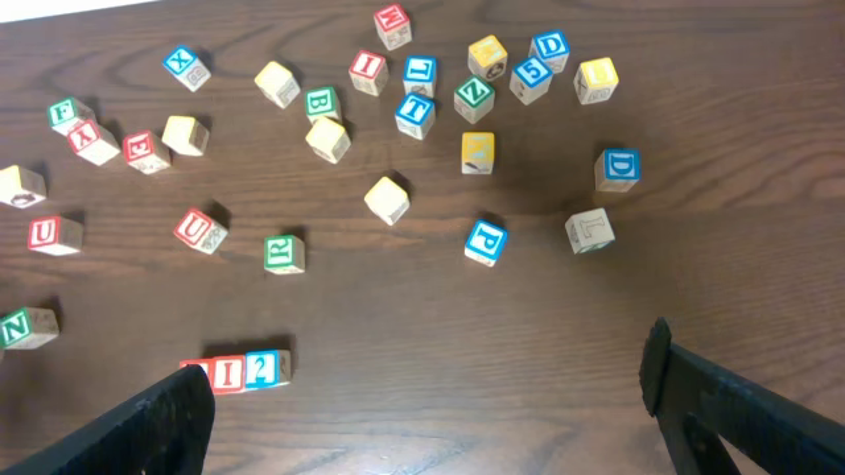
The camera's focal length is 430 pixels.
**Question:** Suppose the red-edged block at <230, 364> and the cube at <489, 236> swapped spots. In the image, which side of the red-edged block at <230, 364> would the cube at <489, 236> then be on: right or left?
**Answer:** Left.

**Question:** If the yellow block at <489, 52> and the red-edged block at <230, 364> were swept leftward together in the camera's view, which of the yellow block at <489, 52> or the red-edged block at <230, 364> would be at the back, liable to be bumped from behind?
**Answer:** The yellow block.

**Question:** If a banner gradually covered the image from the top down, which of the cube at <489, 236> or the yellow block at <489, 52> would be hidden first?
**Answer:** The yellow block.

